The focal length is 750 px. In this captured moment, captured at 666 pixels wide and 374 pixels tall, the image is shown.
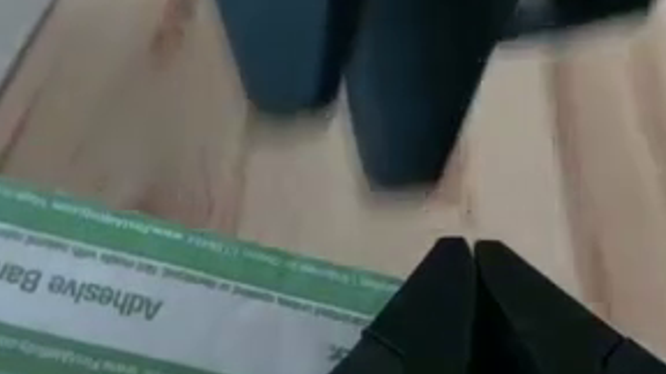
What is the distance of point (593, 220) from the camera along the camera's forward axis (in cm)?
29.2

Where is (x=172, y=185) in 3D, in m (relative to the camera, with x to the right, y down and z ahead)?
(-0.057, -0.001, 0.277)

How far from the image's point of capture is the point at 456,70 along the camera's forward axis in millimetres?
124

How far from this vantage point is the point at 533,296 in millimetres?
84

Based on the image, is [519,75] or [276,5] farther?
[519,75]

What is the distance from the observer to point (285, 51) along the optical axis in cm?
10.0

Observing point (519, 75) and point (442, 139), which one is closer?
point (442, 139)

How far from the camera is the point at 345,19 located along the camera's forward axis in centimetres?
10.1

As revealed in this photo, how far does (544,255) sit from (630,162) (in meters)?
0.072

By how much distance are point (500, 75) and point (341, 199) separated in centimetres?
11.1

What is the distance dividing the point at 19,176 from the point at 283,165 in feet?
0.300

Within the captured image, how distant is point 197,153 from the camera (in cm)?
28.9

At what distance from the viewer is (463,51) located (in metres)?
0.126

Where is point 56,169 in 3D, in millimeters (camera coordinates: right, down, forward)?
(-97, -6, 276)

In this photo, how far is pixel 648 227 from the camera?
0.293 m

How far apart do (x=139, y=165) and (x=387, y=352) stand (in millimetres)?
225

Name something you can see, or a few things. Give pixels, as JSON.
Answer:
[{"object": "pale green-printed bandage packet", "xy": [84, 305]}]

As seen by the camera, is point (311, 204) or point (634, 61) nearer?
point (311, 204)
